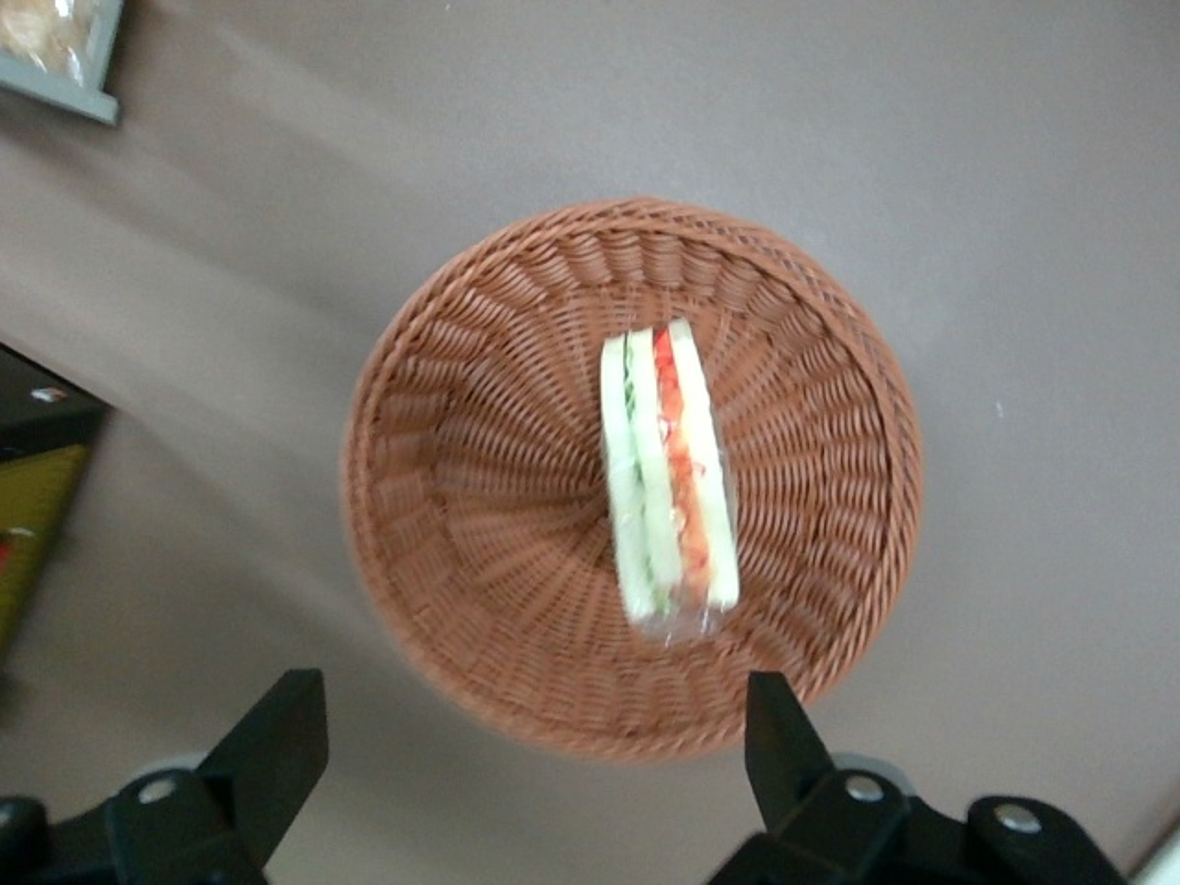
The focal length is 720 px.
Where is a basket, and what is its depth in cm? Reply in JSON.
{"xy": [472, 452], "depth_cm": 40.6}
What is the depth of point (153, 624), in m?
0.453
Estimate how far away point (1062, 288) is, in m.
0.381
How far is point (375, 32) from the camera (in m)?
0.374
